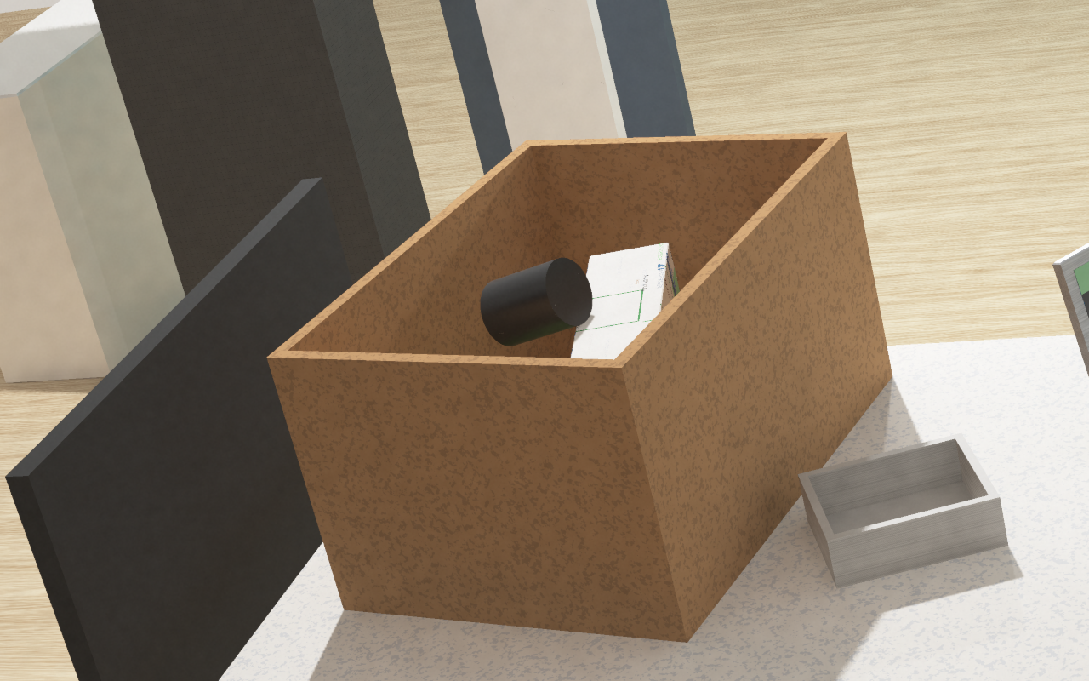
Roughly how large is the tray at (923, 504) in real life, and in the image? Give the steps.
True span ≈ 13.2 cm
Endpoints: (813, 532), (993, 487)
Span in the image = sqrt((993 - 813)^2 + (532 - 487)^2) = 186 px
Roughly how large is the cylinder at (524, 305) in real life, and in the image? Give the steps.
True span ≈ 8.5 cm
Endpoints: (483, 320), (590, 284)
Span in the image = sqrt((590 - 483)^2 + (320 - 284)^2) = 113 px
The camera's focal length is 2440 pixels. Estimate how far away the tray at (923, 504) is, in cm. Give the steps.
Distance = focal length * true span / span in the image = 2440 * 13.2 / 186 = 173.2 cm
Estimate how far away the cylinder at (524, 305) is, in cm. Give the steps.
Distance = focal length * true span / span in the image = 2440 * 8.5 / 113 = 183.5 cm
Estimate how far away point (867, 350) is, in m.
1.99
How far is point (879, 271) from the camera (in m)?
4.22
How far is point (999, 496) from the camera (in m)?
1.73
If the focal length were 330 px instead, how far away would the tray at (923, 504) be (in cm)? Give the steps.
Distance = focal length * true span / span in the image = 330 * 13.2 / 186 = 23.4 cm
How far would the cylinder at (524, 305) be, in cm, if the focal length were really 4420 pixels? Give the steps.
Distance = focal length * true span / span in the image = 4420 * 8.5 / 113 = 332.5 cm
